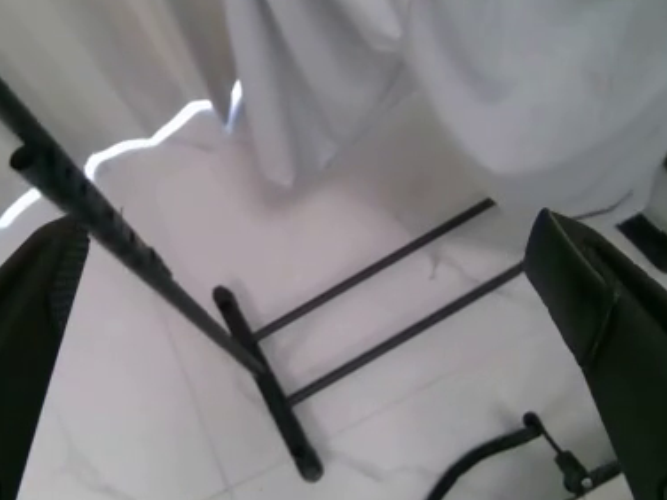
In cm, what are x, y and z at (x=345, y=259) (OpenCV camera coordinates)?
(2.1, 2.0, 118.6)

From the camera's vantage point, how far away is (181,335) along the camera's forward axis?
1160 millimetres

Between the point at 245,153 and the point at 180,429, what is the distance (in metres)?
0.63

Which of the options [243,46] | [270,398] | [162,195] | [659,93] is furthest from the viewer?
[162,195]

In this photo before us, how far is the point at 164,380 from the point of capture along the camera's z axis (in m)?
1.12

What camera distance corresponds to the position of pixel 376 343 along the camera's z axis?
110.2 cm

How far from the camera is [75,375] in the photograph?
1153mm

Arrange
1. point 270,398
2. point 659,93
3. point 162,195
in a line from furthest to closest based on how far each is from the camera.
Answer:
1. point 162,195
2. point 270,398
3. point 659,93

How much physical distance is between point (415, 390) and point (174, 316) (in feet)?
1.66

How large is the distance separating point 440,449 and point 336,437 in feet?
0.58

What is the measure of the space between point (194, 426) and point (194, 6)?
0.85 metres

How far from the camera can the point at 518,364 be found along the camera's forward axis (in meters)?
1.05

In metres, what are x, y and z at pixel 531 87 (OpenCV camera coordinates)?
(0.189, -0.157, 0.583)

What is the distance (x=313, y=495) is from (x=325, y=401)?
162 mm

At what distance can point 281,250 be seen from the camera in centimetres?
121.4

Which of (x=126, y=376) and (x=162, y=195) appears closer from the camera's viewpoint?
(x=126, y=376)

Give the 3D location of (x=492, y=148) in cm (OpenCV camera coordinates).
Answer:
(16.8, -11.0, 64.4)

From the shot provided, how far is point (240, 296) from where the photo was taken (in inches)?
46.56

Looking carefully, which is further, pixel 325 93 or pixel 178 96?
pixel 178 96

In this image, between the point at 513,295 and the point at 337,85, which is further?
the point at 513,295

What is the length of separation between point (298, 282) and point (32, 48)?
0.70 meters

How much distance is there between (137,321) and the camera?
3.897 feet

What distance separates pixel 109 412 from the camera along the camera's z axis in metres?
1.11
